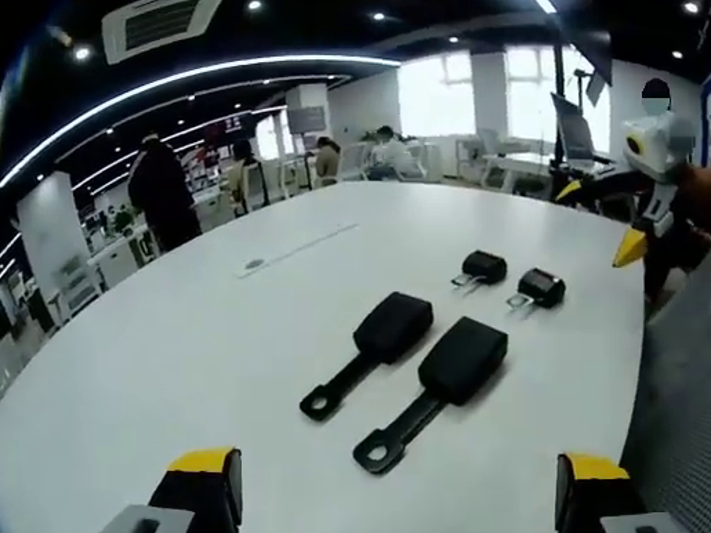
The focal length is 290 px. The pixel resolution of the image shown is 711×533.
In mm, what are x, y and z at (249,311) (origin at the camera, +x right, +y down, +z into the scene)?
(-155, 60, 401)

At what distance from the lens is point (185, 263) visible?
706 millimetres

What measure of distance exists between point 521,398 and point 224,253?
0.690m

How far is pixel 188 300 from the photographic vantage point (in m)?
0.490

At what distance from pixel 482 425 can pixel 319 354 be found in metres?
0.175

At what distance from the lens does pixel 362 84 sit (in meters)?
5.316

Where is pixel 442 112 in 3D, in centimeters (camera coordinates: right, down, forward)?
(135.8, -267.2, 432.8)

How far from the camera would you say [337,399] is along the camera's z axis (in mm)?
229

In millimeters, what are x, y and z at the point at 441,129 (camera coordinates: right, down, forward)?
(1358, -2390, 4449)

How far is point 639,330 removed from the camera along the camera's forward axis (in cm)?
20.7

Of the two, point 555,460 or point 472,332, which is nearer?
point 555,460

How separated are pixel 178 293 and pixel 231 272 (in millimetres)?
129

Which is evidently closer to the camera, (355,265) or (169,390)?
(169,390)

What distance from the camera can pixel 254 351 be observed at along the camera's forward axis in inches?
12.49

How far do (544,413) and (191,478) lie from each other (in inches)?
9.22

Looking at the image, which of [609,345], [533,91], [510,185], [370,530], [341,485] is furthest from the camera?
[533,91]

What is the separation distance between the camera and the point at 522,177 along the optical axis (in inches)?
83.40

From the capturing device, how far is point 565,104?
0.714m

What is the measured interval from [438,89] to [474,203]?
4.716m

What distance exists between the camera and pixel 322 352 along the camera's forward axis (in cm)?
29.4

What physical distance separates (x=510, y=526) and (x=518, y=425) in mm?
81

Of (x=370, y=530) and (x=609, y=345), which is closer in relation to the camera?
(x=370, y=530)

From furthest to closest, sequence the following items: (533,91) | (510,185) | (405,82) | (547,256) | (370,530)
1. (405,82)
2. (533,91)
3. (510,185)
4. (547,256)
5. (370,530)
